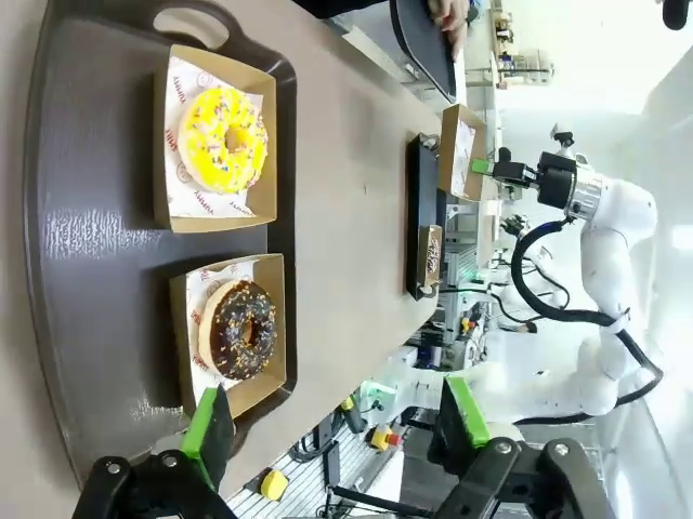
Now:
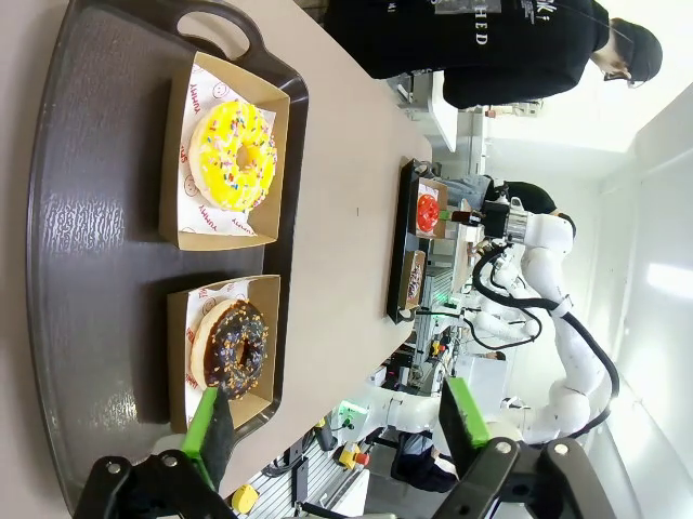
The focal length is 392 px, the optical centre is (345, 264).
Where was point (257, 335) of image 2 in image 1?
[263, 314]
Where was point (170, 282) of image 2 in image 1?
[171, 266]
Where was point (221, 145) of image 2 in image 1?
[206, 130]
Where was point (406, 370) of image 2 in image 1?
[438, 350]
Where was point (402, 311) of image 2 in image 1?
[422, 288]
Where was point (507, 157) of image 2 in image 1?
[523, 128]
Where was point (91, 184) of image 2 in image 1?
[84, 179]
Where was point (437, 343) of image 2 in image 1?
[467, 320]
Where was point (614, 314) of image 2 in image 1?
[642, 279]
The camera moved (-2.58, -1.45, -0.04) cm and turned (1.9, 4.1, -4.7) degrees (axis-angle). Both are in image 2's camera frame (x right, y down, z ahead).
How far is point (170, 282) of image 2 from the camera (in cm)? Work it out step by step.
In image 1: (171, 266)
Lens distortion: too large to triangulate
Estimated depth ≈ 29.7 cm
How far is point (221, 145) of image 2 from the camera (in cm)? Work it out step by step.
In image 1: (206, 130)
Lens distortion: too large to triangulate
Estimated depth ≈ 27.9 cm
